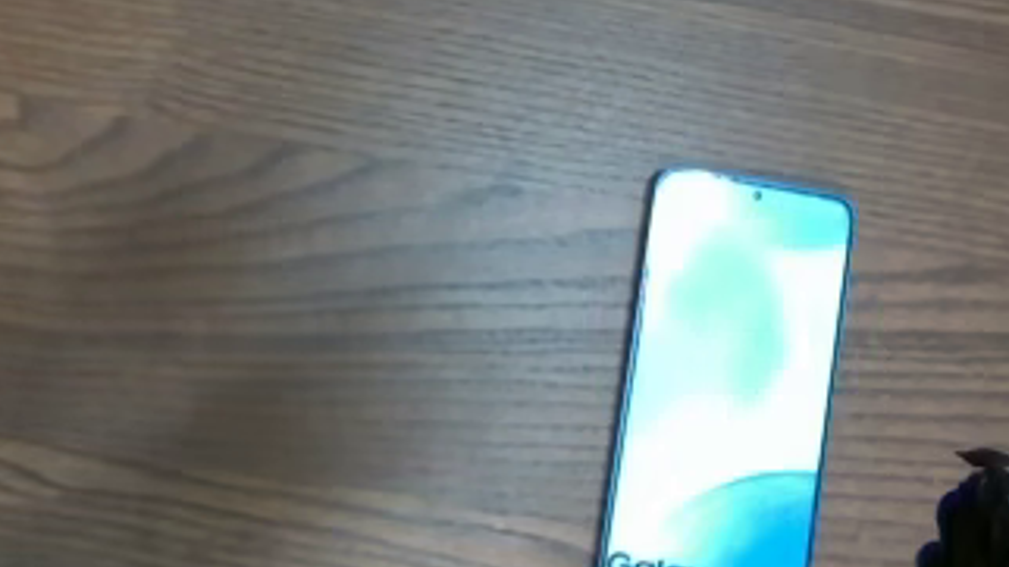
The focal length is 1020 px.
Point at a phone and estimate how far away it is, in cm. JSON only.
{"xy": [712, 496], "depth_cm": 36.4}
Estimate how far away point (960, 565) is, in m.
0.088
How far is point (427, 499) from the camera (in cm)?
36.7
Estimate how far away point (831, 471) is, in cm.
37.4
